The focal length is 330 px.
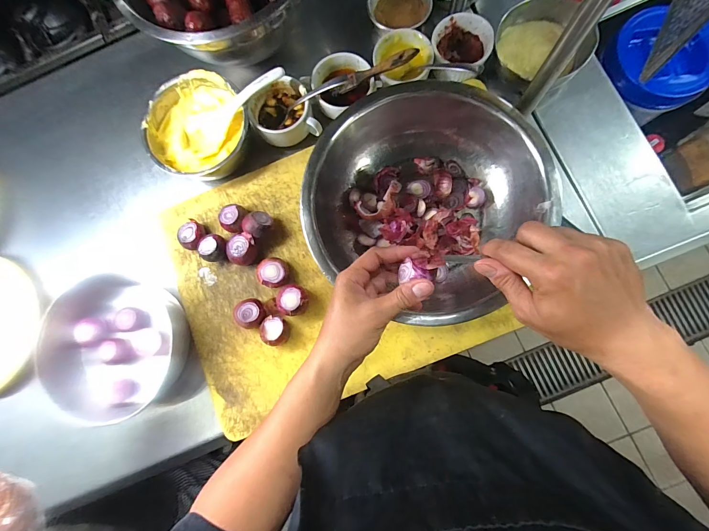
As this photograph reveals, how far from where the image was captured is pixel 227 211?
50.8cm

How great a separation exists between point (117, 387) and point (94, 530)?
26.5cm

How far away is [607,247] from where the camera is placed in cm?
25.1

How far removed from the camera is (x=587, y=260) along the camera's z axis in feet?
0.800

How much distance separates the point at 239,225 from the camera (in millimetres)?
520

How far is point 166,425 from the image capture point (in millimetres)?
523

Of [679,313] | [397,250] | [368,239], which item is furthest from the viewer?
[679,313]

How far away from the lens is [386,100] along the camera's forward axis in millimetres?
459

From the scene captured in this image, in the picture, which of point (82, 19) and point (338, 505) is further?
point (82, 19)

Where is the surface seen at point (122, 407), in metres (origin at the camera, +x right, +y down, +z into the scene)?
(-0.378, 0.231, 0.529)

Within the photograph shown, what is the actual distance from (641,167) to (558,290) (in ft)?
1.441

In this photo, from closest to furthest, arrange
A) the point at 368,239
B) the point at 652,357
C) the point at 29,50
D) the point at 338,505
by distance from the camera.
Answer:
the point at 338,505
the point at 652,357
the point at 368,239
the point at 29,50

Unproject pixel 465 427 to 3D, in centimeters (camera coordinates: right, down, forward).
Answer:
(9.1, 13.4, 26.9)

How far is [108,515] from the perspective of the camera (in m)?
0.613

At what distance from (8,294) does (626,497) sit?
1222 millimetres

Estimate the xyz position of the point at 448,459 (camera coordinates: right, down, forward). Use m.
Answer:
(0.069, 0.143, 0.240)

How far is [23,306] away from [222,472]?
0.944 metres

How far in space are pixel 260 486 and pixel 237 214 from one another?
14.49 inches

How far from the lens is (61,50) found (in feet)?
5.562

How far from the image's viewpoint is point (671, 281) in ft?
4.309

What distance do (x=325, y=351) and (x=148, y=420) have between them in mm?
401

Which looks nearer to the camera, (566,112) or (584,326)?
(584,326)

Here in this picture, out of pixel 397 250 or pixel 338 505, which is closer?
pixel 338 505
